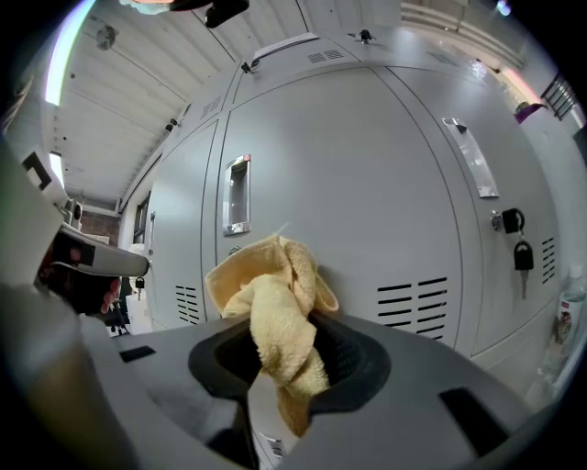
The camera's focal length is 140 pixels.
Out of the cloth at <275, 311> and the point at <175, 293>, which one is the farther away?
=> the point at <175, 293>
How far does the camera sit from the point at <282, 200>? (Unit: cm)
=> 13.5 centimeters
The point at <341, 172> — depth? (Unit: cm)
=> 11.8 centimeters
